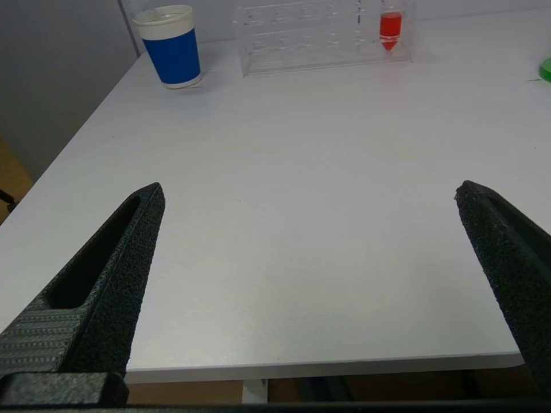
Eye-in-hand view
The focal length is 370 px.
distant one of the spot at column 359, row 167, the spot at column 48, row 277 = spot at column 359, row 167
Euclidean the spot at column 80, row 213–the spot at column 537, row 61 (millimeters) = 547
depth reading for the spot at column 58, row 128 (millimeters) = 912
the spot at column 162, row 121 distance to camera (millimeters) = 451
